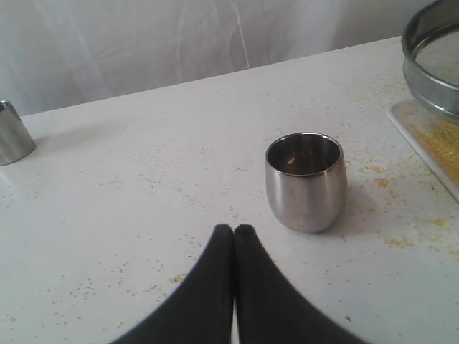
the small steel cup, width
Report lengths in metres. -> 0.069 m wide.
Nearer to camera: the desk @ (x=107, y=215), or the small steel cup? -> It looks like the small steel cup is nearer.
